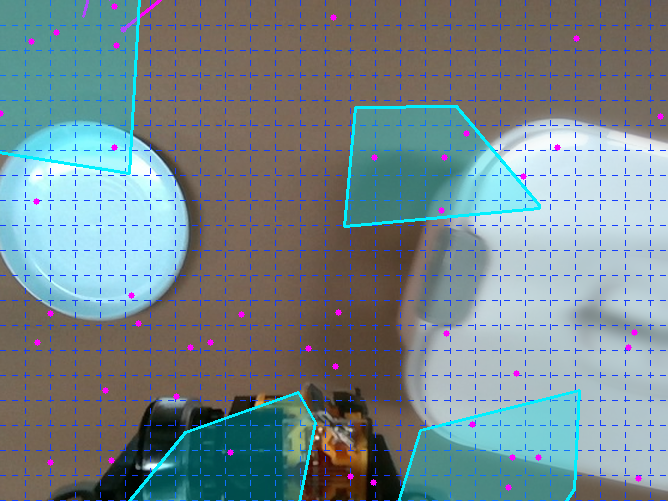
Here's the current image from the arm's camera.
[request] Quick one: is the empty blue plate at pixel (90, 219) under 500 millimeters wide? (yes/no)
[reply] yes
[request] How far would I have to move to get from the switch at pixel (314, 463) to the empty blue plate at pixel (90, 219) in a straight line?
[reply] 391 millimeters
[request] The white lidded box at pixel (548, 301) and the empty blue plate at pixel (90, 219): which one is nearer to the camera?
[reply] the white lidded box
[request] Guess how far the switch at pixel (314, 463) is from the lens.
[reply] 131 millimeters
